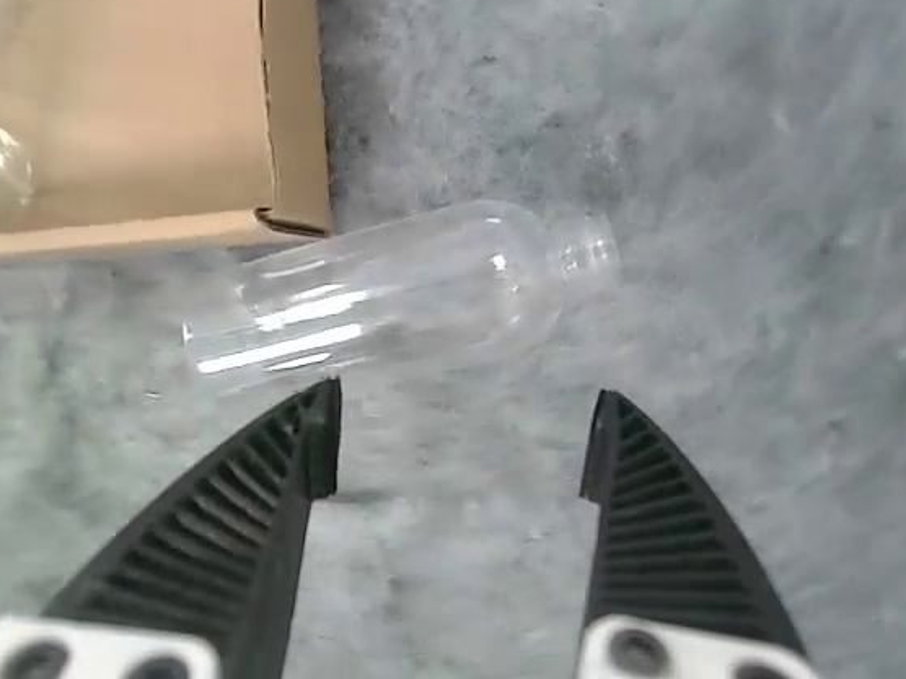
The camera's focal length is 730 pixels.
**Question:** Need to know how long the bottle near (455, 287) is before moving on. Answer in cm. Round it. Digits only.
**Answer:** 14

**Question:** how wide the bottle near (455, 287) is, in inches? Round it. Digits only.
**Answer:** 2

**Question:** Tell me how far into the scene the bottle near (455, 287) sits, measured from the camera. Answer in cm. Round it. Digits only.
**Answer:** 22

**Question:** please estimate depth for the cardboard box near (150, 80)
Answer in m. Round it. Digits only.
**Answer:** 0.24

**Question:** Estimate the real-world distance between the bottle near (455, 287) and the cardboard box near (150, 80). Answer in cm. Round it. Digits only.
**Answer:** 12

